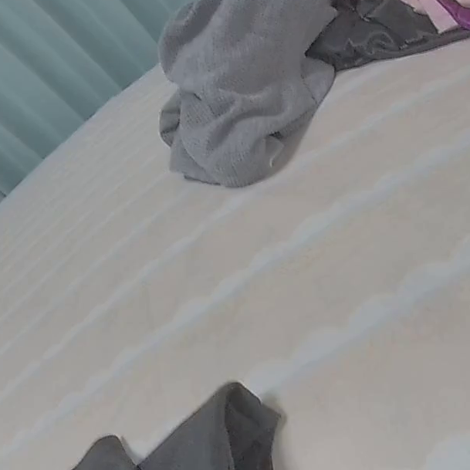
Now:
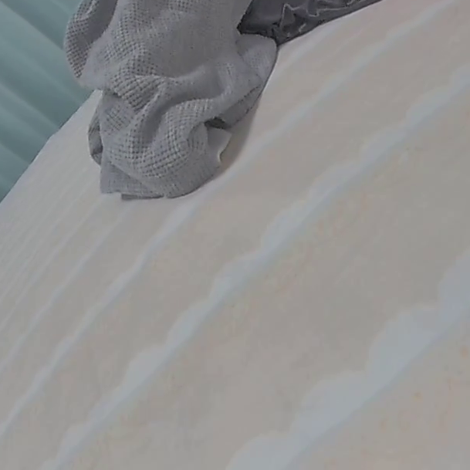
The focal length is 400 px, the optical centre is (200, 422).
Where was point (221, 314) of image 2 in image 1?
[256, 281]
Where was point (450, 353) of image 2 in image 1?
[396, 323]
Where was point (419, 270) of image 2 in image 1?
[390, 271]
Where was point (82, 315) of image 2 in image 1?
[143, 267]
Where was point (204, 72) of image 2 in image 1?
[272, 92]
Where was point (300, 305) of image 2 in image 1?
[311, 282]
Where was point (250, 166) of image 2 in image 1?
[294, 176]
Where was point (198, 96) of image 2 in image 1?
[264, 113]
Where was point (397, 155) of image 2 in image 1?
[398, 191]
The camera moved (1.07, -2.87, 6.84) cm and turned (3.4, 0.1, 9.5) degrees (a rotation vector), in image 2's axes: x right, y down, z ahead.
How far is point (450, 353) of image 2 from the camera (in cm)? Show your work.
Match in image 1: (396, 323)
Lens distortion: too large to triangulate
Estimated depth ≈ 9.6 cm
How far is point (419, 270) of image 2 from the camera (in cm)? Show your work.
Match in image 1: (390, 271)
Lens distortion: too large to triangulate
Estimated depth ≈ 11.0 cm
